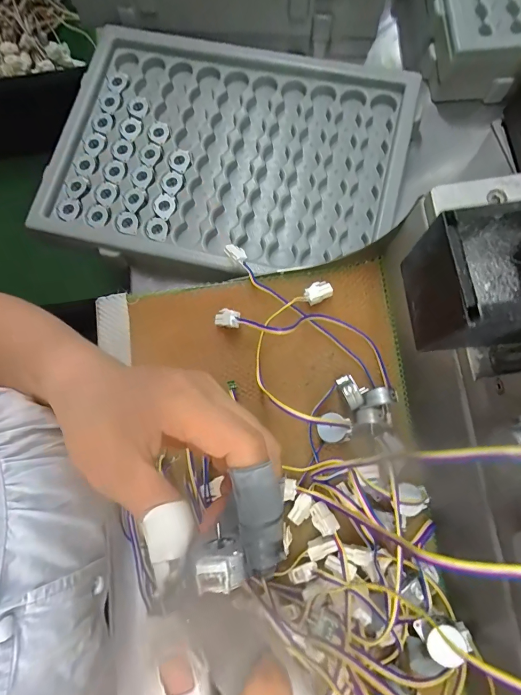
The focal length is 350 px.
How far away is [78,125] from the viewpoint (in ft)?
1.435

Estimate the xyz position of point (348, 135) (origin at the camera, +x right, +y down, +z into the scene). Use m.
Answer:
(0.105, -0.252, 0.420)

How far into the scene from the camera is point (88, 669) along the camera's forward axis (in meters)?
0.202

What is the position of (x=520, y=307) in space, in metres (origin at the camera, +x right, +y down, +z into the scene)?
(0.104, -0.016, 0.142)

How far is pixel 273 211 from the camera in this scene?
1.308 feet

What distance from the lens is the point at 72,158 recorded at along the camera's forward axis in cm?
41.5

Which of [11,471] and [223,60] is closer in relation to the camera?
[11,471]

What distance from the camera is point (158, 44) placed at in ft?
1.506

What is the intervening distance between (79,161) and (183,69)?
0.605ft

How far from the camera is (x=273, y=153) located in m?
0.418

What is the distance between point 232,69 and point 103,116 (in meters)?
0.175

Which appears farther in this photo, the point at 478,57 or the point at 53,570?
the point at 478,57

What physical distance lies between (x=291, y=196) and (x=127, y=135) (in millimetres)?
214

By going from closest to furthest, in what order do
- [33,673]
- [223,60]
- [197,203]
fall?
[33,673] < [197,203] < [223,60]

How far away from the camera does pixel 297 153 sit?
41.6 centimetres

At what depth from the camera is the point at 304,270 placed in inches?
13.07

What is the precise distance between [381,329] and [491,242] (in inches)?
5.19

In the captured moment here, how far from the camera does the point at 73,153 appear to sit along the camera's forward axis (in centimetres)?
41.9

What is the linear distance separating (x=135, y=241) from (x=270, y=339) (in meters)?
0.196

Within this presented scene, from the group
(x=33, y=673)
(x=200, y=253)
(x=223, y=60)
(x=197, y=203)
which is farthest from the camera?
(x=223, y=60)

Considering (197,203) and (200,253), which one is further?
(197,203)

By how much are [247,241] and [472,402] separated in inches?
11.30

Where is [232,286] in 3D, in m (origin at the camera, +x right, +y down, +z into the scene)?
(-0.026, -0.056, 0.328)
